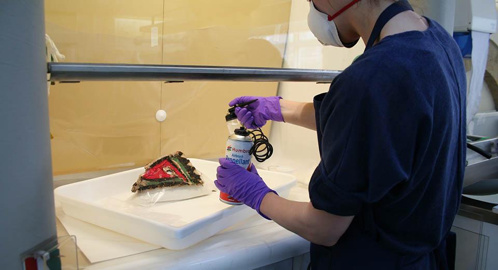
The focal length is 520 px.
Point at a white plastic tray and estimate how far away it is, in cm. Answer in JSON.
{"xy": [160, 214], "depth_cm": 133.8}
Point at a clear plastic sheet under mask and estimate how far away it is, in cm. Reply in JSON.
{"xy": [168, 193], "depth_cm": 152.8}
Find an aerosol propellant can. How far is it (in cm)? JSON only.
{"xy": [238, 157], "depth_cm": 137.3}
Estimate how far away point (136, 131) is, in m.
1.74
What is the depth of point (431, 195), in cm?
113.9
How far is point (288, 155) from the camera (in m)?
2.06
